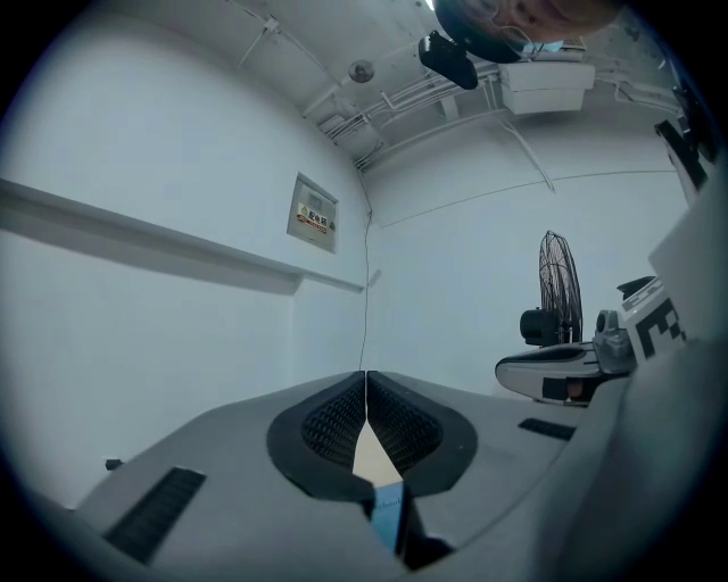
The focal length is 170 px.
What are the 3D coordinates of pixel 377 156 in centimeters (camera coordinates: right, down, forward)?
(16.2, -165.4, 182.4)

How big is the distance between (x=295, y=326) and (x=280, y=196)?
88.9cm

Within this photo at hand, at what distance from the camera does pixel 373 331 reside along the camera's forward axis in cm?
165.2

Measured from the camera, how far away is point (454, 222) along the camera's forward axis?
1383 mm

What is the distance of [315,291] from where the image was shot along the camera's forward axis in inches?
48.16

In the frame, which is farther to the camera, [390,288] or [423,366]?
[390,288]

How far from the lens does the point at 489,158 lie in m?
1.223

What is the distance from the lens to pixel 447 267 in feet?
4.496

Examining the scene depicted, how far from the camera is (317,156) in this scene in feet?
4.417

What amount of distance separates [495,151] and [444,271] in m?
1.397

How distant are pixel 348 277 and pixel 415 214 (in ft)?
3.078

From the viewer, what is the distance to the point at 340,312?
140.7cm

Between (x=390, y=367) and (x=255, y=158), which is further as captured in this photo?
(x=390, y=367)

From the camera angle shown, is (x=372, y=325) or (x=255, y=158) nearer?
(x=255, y=158)

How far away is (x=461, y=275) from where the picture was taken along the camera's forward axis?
4.256 feet

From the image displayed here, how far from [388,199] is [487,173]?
3.508ft

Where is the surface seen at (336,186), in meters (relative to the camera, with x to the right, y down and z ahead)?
(-0.272, -0.991, 1.515)

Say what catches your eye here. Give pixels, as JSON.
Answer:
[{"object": "notebook", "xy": [387, 516]}]
